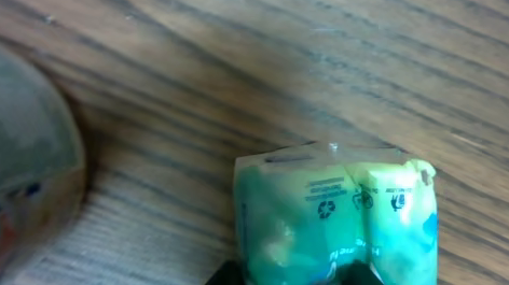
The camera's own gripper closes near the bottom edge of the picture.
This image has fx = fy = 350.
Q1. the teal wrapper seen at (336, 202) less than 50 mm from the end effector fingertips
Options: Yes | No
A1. Yes

